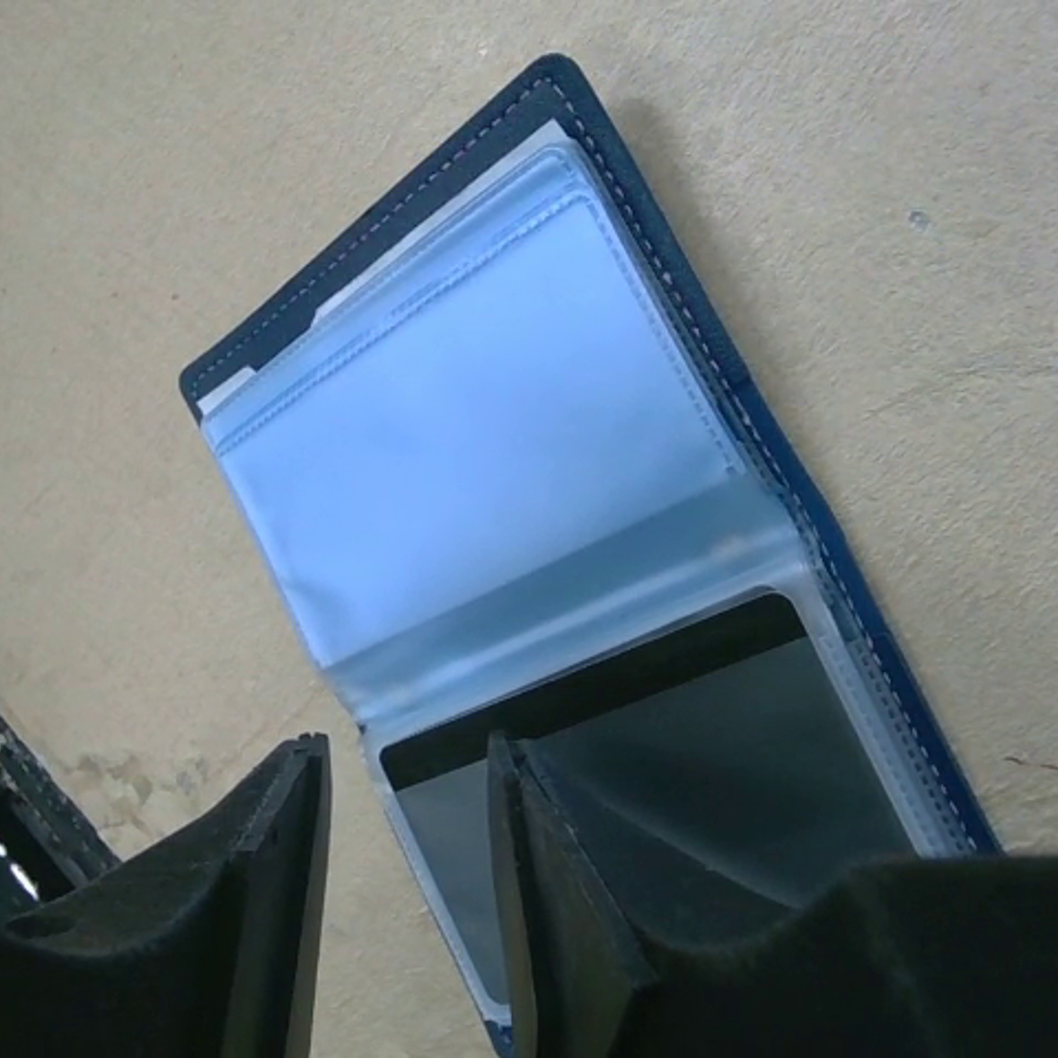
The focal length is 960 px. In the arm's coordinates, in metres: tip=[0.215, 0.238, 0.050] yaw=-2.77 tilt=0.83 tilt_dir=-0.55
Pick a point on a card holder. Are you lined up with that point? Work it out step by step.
Card holder: at (505, 419)
Spot straight below the gripper: (498, 665)
Offset right in the image ≈ 0.003 m
Offset up in the image ≈ 0.044 m
Image right, in the arm's axes = (cos(yaw), sin(yaw)) = (cos(-2.77), sin(-2.77)) = (-0.932, -0.363)
Image up, in the arm's axes = (-sin(yaw), cos(yaw)) = (0.363, -0.932)
Move = offset right × image right + offset up × image up = 0.003 × (-0.932, -0.363) + 0.044 × (0.363, -0.932) = (0.013, -0.042) m
Target = tip + move = (0.215, 0.238) + (0.013, -0.042) = (0.228, 0.196) m
Distance to move = √(0.013² + (-0.042)²) = 0.044 m
Lined up (within 0.02 m)? 0.044 ≥ 0.02, so no
